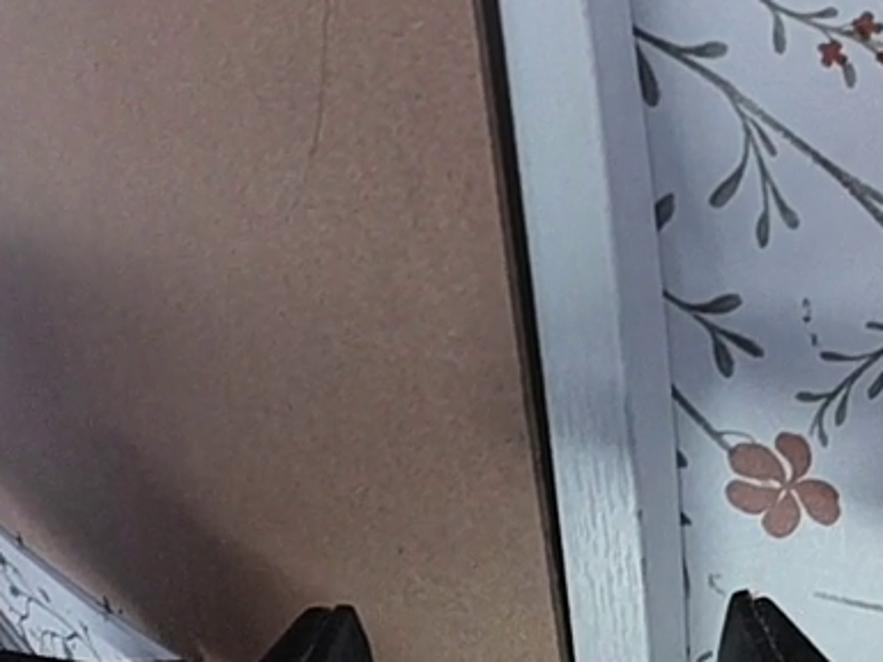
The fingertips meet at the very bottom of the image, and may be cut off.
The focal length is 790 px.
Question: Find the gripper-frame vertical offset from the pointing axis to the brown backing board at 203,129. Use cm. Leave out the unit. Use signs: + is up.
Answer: 3.8

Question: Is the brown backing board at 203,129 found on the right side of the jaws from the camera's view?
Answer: No

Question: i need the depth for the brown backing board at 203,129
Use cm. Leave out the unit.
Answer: 17.3

